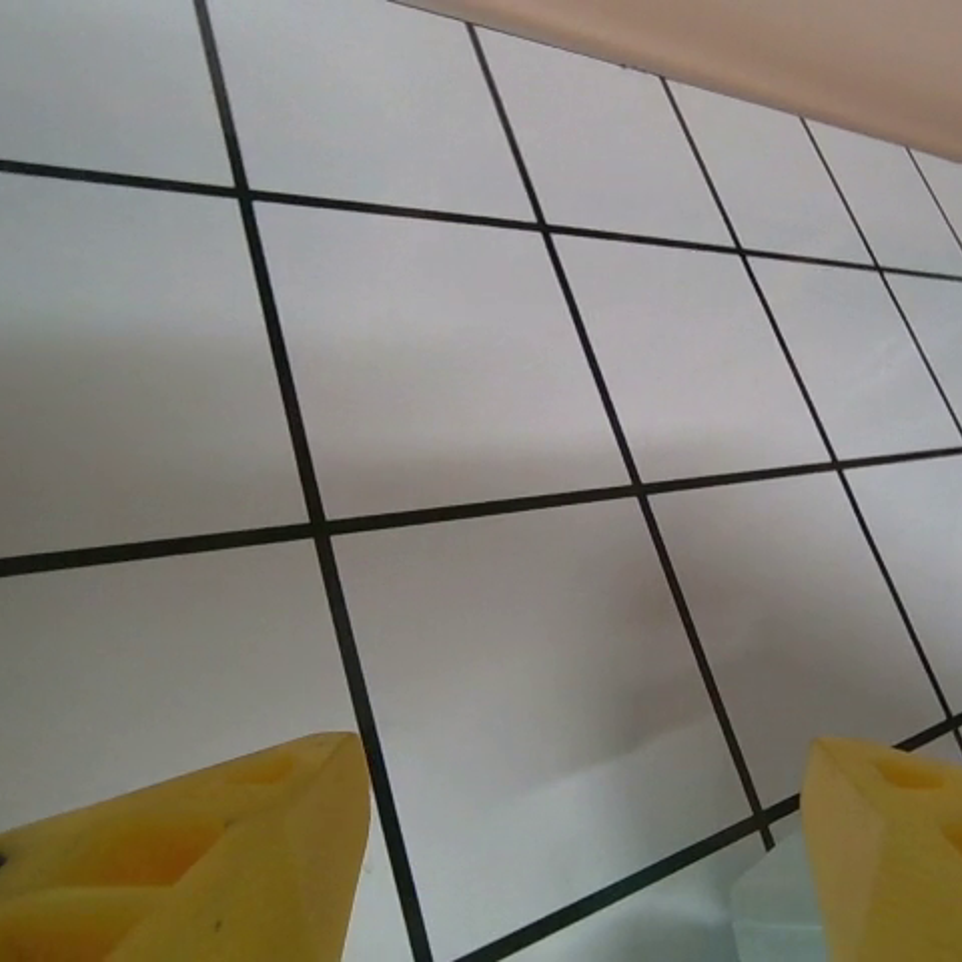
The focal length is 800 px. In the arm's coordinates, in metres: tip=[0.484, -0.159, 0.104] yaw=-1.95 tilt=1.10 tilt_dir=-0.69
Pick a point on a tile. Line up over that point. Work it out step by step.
Tile: at (111, 405)
Where the gripper would land: (351, 854)
Gap right in the image ~ -0.069 m
Gap up in the image ~ 0.087 m
Image right, in the arm's axes = (cos(yaw), sin(yaw)) = (cos(-1.95), sin(-1.95)) = (-0.370, -0.929)
Image up, in the arm's axes = (-sin(yaw), cos(yaw)) = (0.929, -0.370)
Move = gap right * image right + gap up * image up = -0.069 * (-0.370, -0.929) + 0.087 * (0.929, -0.370) = (0.106, 0.032) m
New position = tip + move = (0.484, -0.159) + (0.106, 0.032) = (0.590, -0.127) m
Length of the move = sqrt(0.106**2 + 0.032**2) = 0.111 m
Lined up already (within 0.02 m)? 0.111 >= 0.02, so no
